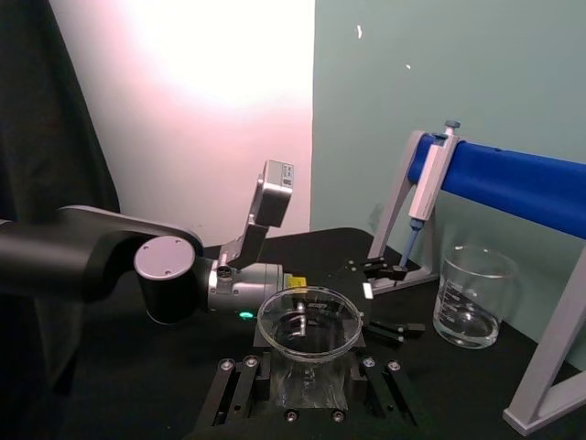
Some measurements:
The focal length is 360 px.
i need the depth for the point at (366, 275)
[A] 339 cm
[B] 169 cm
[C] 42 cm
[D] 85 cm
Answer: [C] 42 cm
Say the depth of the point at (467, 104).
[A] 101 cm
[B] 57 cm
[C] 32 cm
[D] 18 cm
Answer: [B] 57 cm
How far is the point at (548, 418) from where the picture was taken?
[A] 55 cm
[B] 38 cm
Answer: [B] 38 cm
